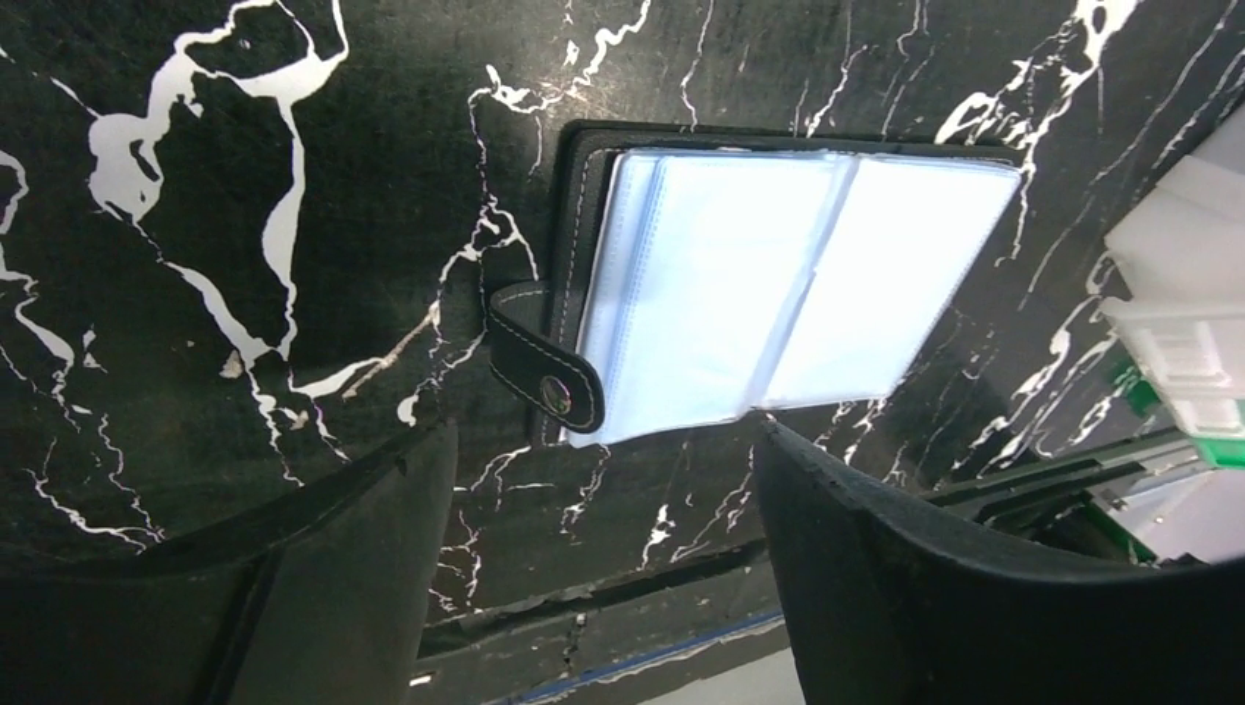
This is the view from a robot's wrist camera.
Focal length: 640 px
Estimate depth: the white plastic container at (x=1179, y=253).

24.5 cm.

